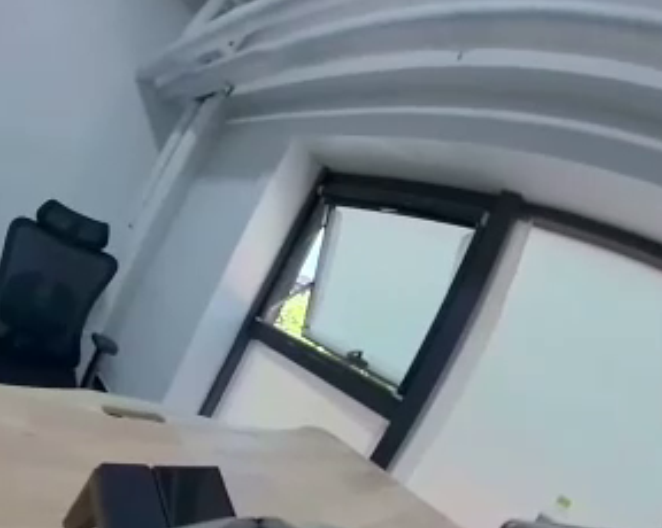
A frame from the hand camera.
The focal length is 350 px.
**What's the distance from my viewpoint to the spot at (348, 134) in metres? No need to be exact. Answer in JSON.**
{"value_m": 1.5}

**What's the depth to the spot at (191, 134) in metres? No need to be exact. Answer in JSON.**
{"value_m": 1.9}

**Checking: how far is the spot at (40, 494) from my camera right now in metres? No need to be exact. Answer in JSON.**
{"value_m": 0.2}

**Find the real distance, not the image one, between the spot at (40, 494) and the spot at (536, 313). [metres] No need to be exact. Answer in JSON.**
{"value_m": 1.4}

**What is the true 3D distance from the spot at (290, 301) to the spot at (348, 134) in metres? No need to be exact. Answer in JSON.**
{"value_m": 0.9}

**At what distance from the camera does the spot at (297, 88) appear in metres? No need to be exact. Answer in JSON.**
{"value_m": 1.7}

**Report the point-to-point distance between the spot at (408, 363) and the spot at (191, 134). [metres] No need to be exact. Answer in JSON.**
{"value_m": 1.6}

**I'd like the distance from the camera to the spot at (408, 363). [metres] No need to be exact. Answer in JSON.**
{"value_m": 1.5}

